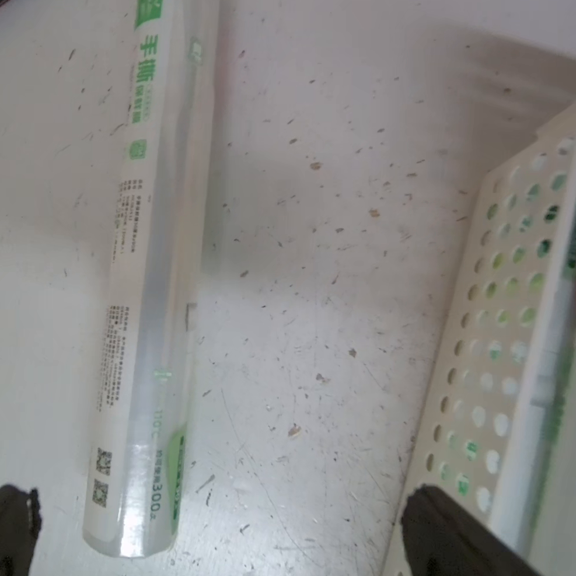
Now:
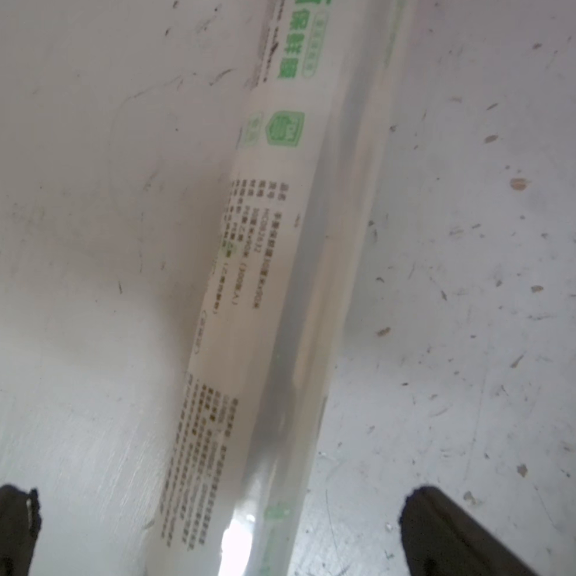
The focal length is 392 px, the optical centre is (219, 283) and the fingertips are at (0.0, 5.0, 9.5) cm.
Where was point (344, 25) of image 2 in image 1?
[160, 90]
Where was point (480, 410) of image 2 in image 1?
[316, 316]
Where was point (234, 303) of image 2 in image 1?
[122, 253]
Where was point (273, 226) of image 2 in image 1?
[137, 203]
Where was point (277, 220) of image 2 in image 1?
[138, 200]
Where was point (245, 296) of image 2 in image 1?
[127, 246]
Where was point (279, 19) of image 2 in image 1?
[130, 92]
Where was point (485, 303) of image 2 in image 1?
[307, 245]
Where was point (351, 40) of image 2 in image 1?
[165, 97]
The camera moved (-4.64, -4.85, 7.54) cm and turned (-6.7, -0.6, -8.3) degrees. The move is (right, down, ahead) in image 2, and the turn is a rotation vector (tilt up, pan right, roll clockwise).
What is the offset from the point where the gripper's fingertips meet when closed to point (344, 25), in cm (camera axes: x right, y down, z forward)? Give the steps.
Same point in image 1: (160, 90)
Lens distortion: small
Without the rotation = (160, 90) rotated by (6.7, 0.6, 8.3) degrees = (194, 23)
Shift in x = 194 - 344 = -150 px
Pixels from centre = 194 - 219 = -25 px
Depth = (focal length · move right - pixels from centre · move ahead) / shift = (392 · (-4.64) - (-25) · 7.54) / (-150) = (-1818.88 - (-188.5)) / (-150) = -1630.38 / (-150) = 10.9 cm
Right of the camera ≈ 3.5 cm
Down from the camera ≈ -6.7 cm
From the fingertips = (right, down, depth) - fingertips = (3.5, -6.7, 10.9) - (0.0, 5.0, 9.5) = (3.5, -11.7, 1.4) cm
If I closed now, would that point be between the fingertips? no
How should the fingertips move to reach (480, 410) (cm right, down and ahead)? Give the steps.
Same point in image 1: (316, 316)
Lens distortion: small
Without the rotation = (316, 316) rotated by (6.7, 0.6, 8.3) degrees = (317, 284)
Shift in x = 317 - 480 = -163 px
Pixels from centre = 317 - 219 = 98 px
Depth = (focal length · move right - pixels from centre · move ahead) / shift = (392 · (-4.64) - 98 · 7.54) / (-163) = (-1818.88 - 738.92) / (-163) = -2557.8 / (-163) = 15.7 cm
Right of the camera ≈ 10.5 cm
Down from the camera ≈ 4.8 cm
From the fingertips = (right, down, depth) - fingertips = (10.5, 4.8, 15.7) - (0.0, 5.0, 9.5) = (10.5, -0.2, 6.2) cm
If I closed now, would that point be between the fingertips? no
